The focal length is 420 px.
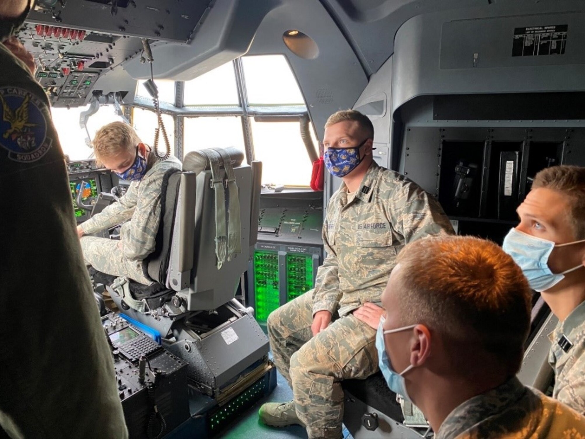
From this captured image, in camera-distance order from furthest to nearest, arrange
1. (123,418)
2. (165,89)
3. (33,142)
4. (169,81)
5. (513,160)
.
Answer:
(165,89), (169,81), (513,160), (123,418), (33,142)

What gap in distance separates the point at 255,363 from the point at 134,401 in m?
1.00

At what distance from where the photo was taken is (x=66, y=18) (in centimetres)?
234

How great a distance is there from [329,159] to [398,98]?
0.78 m

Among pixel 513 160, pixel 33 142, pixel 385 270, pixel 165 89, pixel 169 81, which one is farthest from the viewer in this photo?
pixel 165 89

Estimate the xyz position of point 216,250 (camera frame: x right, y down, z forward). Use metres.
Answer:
(-0.47, 0.19, 2.58)

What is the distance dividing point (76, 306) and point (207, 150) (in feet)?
6.46

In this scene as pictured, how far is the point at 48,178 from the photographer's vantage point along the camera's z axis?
613 millimetres

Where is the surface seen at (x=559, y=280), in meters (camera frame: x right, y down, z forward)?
(0.90, 0.21, 1.42)

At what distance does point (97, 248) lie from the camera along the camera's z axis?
2.95m

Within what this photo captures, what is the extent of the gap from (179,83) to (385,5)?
2831mm

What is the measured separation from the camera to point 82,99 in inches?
152

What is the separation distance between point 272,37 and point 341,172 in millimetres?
1691

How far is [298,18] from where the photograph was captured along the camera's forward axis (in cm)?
325

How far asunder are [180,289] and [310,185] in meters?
2.18

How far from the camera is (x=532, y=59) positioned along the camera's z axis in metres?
2.46

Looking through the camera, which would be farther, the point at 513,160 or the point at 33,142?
the point at 513,160

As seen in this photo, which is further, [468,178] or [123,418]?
[468,178]

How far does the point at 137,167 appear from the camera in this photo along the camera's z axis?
8.94 feet

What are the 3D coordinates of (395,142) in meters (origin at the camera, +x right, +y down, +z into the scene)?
(0.75, -0.56, 3.07)

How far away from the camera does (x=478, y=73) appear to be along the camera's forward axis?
2.57 meters

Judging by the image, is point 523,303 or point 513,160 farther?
point 513,160

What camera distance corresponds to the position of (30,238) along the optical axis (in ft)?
1.92
